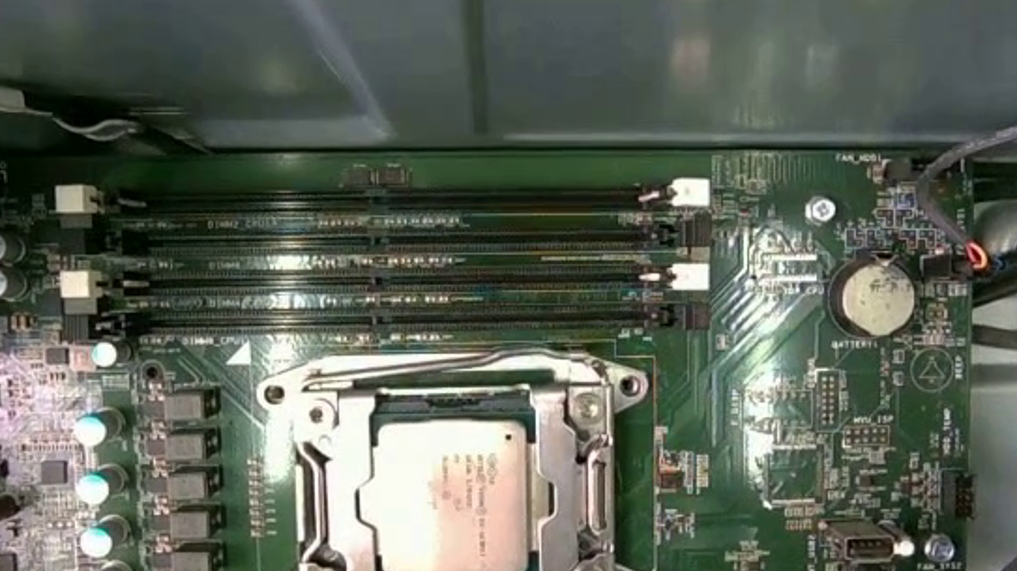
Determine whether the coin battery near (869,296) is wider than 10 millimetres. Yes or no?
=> Yes
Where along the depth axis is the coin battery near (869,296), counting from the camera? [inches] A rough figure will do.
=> Approximately 8 inches
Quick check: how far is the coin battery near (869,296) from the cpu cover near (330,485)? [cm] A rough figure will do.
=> Approximately 15 centimetres
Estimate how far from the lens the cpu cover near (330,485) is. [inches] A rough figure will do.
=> Approximately 8 inches
